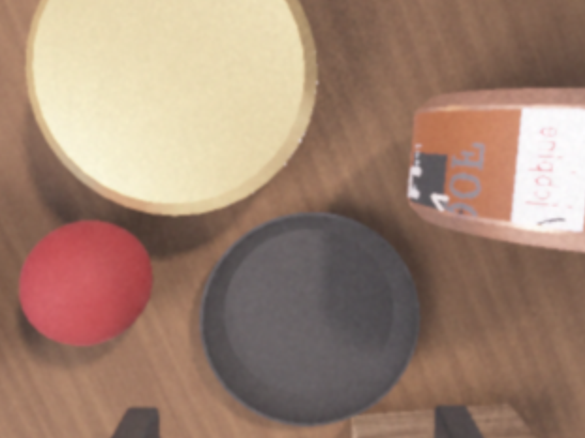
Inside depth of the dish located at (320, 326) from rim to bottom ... 0.9 cm
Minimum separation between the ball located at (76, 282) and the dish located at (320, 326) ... 1.7 cm
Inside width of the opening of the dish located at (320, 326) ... 7.5 cm
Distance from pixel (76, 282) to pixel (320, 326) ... 8.6 cm
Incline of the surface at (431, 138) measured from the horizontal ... 78 degrees
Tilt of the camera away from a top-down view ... 9 degrees
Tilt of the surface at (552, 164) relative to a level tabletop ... 32 degrees
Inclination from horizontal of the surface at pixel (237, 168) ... 0 degrees
